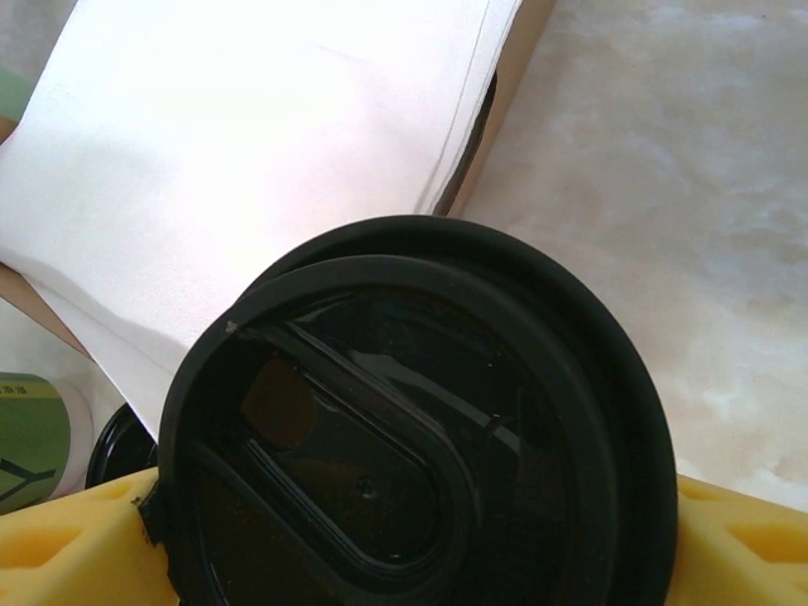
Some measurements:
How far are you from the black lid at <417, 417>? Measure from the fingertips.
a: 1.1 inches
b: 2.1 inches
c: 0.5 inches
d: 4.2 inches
a: 1.1 inches
